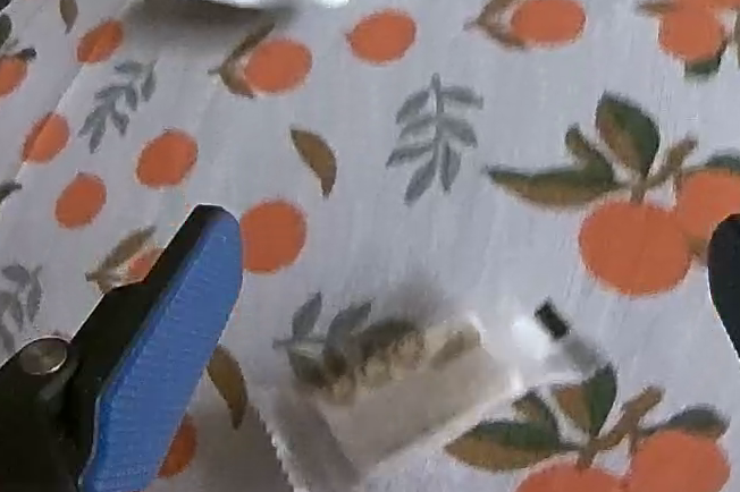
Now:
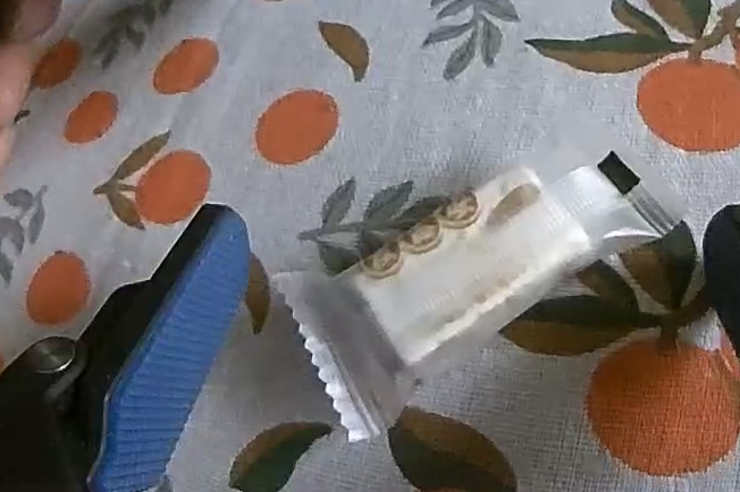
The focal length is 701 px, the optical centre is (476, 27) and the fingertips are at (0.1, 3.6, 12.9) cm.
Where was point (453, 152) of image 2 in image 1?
[408, 278]
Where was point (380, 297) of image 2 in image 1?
[339, 418]
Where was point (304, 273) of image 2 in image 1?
[276, 388]
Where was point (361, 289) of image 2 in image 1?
[322, 410]
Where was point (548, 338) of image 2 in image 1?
[483, 455]
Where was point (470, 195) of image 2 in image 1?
[419, 334]
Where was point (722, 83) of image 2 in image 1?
[659, 227]
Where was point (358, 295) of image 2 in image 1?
[320, 413]
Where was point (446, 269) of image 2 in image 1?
[397, 395]
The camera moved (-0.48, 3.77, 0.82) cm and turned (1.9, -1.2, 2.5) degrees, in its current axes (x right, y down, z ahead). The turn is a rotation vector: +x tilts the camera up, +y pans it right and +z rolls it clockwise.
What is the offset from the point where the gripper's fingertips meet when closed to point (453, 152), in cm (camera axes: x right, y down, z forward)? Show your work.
In image 1: (408, 278)
Lens distortion: too large to triangulate
Depth ≈ 14.6 cm
Right of the camera = (x - centre x) × depth / focal length = (453 - 476) × 14.6 / 701 = -0.5 cm
Down from the camera = (y - centre y) × depth / focal length = (152 - 27) × 14.6 / 701 = 2.6 cm
From the fingertips = (right, down, depth) - fingertips = (-0.5, 2.6, 14.6) - (0.1, 3.6, 12.9) = (-0.6, -1.0, 1.7) cm
If I closed now, would that point be between the fingertips? no
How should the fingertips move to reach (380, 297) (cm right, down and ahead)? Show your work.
In image 1: (339, 418)
Lens distortion: too large to triangulate
Depth ≈ 11.1 cm
Right of the camera ≈ -1.6 cm
Down from the camera ≈ 4.5 cm
From the fingertips = (right, down, depth) - fingertips = (-1.6, 4.5, 11.1) - (0.1, 3.6, 12.9) = (-1.7, 0.9, -1.8) cm
If I closed now, would that point be between the fingertips? yes
